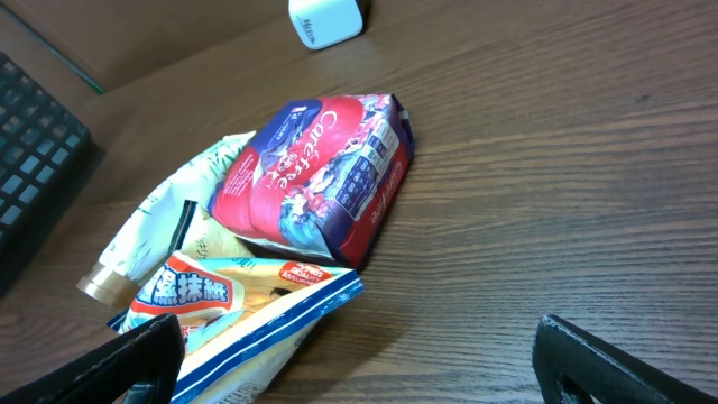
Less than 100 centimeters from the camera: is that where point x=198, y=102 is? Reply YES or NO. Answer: YES
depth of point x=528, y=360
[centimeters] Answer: 17.8 centimeters
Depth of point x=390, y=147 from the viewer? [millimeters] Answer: 255 millimeters
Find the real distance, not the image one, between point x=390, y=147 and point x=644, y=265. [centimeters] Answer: 15.7 centimeters
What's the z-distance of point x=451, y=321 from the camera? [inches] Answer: 8.1 inches
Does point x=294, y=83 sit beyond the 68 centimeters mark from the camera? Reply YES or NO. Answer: NO
